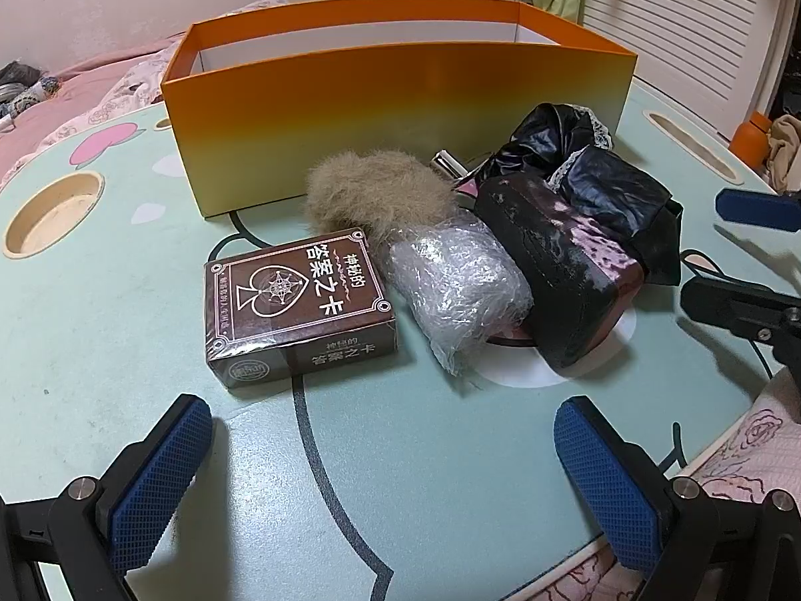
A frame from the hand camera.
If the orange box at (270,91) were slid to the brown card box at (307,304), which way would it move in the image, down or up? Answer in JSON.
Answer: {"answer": "down"}
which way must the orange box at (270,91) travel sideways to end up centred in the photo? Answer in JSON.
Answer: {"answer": "right"}
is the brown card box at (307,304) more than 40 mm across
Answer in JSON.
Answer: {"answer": true}
